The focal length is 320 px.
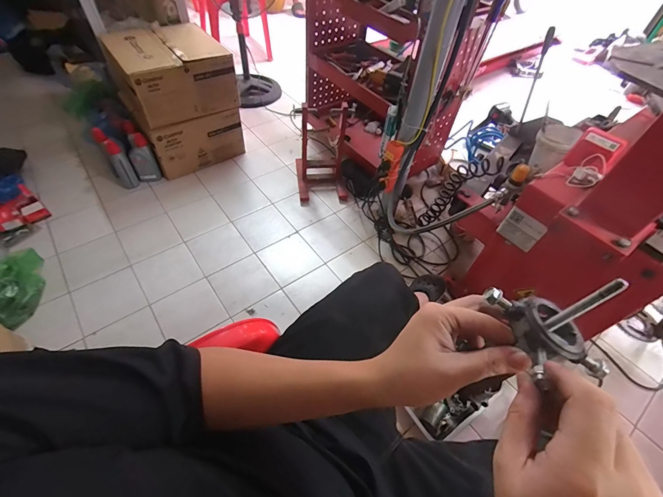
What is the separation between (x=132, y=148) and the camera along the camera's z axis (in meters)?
1.378

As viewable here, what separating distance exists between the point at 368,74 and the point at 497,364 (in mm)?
1520

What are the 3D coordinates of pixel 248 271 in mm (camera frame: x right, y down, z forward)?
(-319, 90, 1228)

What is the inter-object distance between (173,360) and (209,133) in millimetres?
1416

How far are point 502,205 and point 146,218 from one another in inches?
54.17

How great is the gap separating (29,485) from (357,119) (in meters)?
1.918

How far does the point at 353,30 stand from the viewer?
1.652m

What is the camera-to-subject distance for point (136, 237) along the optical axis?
131.5 cm

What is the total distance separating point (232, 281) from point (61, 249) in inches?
27.95

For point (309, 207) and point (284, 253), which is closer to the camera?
point (284, 253)

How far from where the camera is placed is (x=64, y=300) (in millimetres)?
1113

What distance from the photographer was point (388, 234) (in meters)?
1.362

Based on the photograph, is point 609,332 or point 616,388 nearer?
point 616,388

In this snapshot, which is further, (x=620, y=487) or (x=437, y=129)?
(x=437, y=129)

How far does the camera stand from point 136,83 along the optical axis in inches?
46.65

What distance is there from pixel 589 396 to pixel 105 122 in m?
1.849

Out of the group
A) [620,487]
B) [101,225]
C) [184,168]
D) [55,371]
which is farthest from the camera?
[184,168]

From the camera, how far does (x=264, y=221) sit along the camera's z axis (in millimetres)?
1394

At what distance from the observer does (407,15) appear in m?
1.039

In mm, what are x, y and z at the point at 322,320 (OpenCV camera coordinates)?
(-14, 120, 530)

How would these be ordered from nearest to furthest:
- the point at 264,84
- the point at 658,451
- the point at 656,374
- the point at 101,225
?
the point at 658,451
the point at 656,374
the point at 101,225
the point at 264,84

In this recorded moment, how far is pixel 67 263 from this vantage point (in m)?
1.225

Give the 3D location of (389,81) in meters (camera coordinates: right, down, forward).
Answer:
(0.258, -0.745, 1.418)
